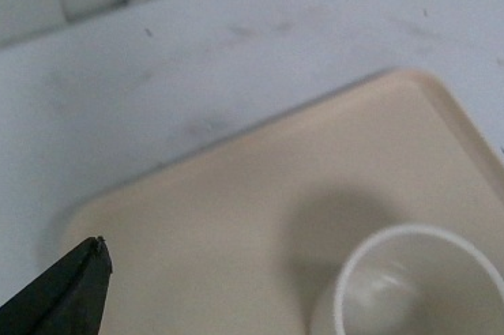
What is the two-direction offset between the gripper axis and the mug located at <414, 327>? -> Shift 8.0 cm to the right and 20.3 cm down.
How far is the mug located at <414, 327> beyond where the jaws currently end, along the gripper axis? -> 14.9 cm.
